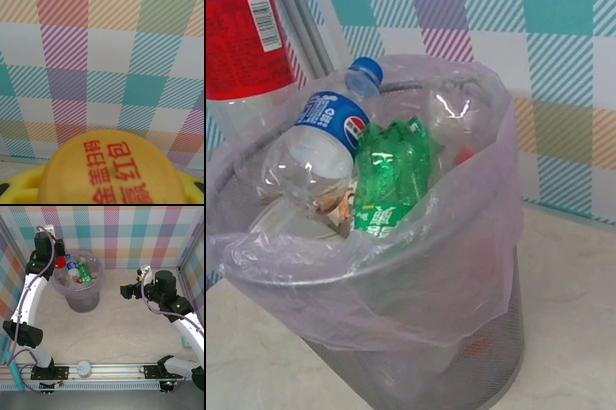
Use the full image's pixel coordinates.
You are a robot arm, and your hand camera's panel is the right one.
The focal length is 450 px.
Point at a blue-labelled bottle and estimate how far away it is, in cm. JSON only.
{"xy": [314, 127], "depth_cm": 34.0}
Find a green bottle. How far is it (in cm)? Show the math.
Pixel: (383, 173)
Opposite edges: (358, 175), (429, 179)
Size in the image = √((429 - 358)² + (179 - 175)²) = 71 px
True size ≈ 5.5 cm
Depth = focal length · true size / size in the image = 450 · 5.5 / 71 = 34.9 cm
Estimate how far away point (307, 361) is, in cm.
58.6
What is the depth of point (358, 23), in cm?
70.5
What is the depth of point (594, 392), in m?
0.48
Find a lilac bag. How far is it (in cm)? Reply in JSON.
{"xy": [446, 274], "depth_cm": 29.9}
